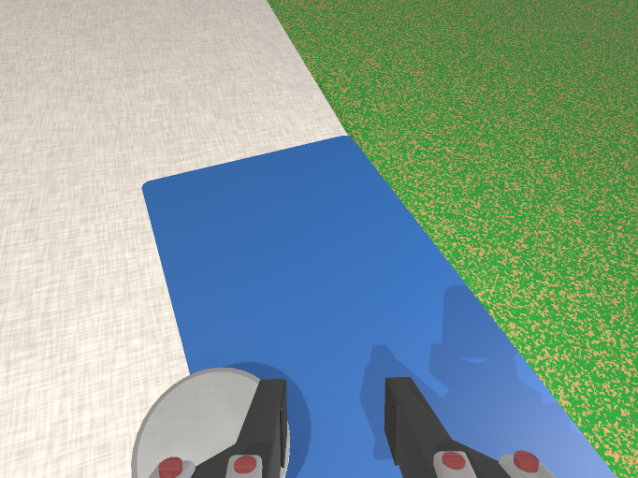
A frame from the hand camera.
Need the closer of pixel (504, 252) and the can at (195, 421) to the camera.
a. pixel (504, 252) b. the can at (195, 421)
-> b. the can at (195, 421)
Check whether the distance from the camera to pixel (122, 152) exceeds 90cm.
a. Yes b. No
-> b. No
